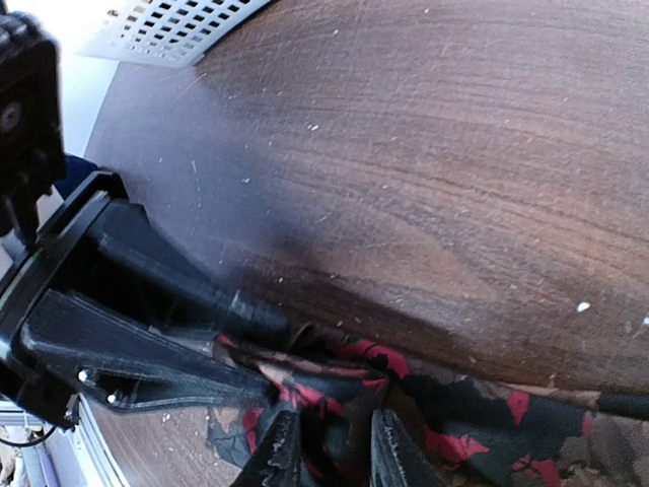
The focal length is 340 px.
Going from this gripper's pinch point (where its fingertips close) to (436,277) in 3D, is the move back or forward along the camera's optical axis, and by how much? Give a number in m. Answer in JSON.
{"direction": "forward", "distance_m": 0.018}

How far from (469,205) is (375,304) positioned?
4.8cm

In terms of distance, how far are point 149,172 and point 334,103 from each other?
0.619 feet

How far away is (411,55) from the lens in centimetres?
12.9

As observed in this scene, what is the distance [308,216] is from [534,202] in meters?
0.09

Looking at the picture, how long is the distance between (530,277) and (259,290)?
0.12 metres

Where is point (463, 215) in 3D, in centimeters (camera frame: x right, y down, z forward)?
(4.4, -0.9, 10.8)

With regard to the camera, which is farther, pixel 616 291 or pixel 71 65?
pixel 71 65

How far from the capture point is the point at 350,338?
0.12m

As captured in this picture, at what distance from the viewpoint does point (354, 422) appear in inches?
3.36

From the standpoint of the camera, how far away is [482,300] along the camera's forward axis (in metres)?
0.10

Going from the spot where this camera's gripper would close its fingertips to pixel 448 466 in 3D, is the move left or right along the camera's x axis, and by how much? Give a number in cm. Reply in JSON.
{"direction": "right", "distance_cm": 3.5}

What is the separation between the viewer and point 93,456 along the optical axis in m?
0.28

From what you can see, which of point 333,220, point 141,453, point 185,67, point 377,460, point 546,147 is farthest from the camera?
point 185,67

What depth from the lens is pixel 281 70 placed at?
0.18 meters

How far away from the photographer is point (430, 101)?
12.1 centimetres

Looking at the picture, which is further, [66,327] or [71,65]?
[71,65]

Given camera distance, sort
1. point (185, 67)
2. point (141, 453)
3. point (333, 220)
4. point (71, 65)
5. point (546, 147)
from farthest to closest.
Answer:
1. point (71, 65)
2. point (185, 67)
3. point (141, 453)
4. point (333, 220)
5. point (546, 147)

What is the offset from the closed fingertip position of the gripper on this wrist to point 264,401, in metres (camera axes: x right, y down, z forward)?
(-0.021, -0.007, 0.001)

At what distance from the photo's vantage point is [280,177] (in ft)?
0.53

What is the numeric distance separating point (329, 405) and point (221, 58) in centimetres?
24.4

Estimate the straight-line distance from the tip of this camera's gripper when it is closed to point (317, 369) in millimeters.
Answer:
19

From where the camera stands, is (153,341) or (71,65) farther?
(71,65)

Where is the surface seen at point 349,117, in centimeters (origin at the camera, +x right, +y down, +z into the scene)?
(0.9, -5.4, 14.3)

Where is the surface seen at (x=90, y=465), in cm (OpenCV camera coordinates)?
(-28.8, 27.0, 28.5)

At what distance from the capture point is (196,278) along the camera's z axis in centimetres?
10.8

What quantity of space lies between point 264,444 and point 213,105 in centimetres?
21.2
